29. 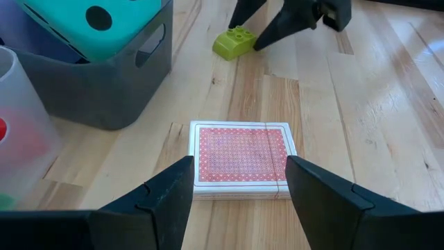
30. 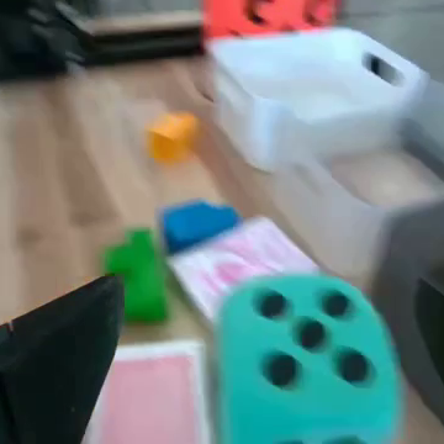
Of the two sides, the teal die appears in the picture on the right.
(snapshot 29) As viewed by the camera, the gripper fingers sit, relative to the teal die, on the right.
